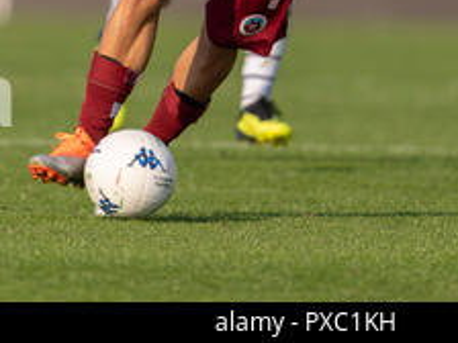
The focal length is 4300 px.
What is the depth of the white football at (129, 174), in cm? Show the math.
Endpoints: (84, 174), (176, 174)
Actual span ≈ 31.4 cm
Span in the image = 176 - 84 = 92 px
Depth = focal length · actual span / span in the image = 4300 · 31.4 / 92 = 1467.6 cm
